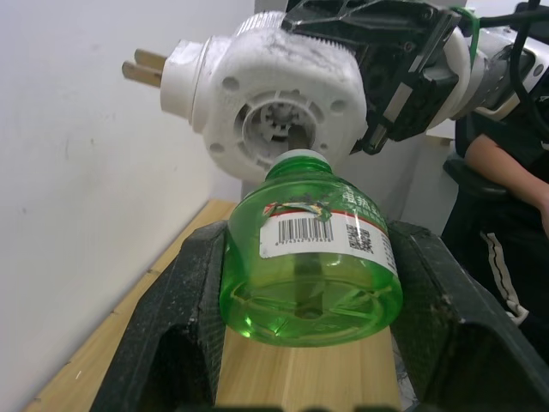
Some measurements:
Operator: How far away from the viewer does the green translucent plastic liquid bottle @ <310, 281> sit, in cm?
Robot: 6.4 cm.
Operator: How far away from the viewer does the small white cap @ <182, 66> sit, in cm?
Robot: 10.6 cm.
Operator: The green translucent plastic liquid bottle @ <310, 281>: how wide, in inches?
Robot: 1.4 in.
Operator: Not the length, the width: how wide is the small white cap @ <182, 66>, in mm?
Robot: 11 mm.
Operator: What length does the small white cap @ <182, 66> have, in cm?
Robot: 2.3 cm.
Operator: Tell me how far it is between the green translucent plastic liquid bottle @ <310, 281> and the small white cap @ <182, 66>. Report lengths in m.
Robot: 0.079 m.
